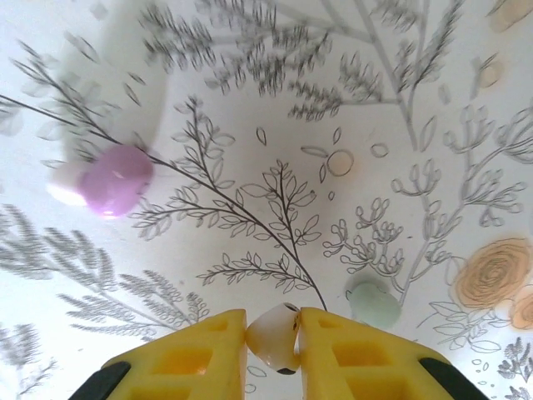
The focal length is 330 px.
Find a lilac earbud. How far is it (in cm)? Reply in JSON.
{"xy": [117, 179], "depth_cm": 8.3}
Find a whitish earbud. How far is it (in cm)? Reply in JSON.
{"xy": [275, 335], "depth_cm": 8.4}
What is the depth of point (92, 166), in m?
0.087
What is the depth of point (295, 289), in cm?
12.7
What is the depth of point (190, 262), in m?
0.113
